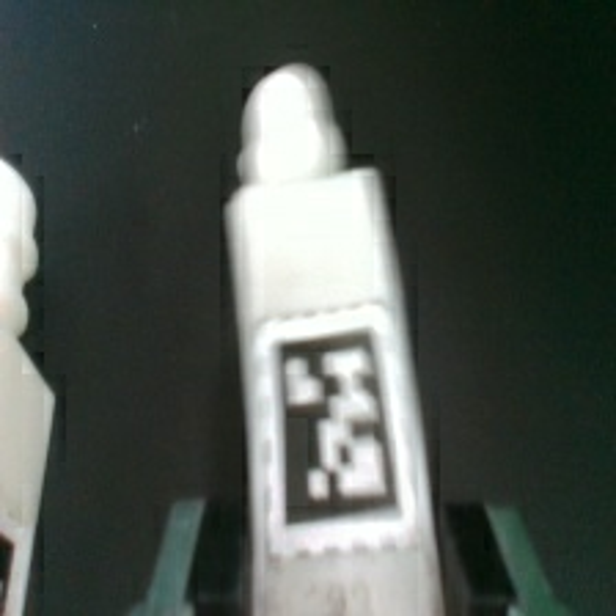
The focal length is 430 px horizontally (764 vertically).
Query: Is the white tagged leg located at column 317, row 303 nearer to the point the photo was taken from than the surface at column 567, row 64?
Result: yes
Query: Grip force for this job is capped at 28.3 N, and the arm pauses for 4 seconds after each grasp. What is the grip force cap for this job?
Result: The grip force is capped at 28.3 N.
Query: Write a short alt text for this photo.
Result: Two white tagged parts on a dark surface
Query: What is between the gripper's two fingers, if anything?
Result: A white part with a black-and-white marker
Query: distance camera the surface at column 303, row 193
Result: 9.9 centimeters
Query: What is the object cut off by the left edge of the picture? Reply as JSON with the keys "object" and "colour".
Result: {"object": "leg-like part with a rounded, bumpy end", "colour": "white"}
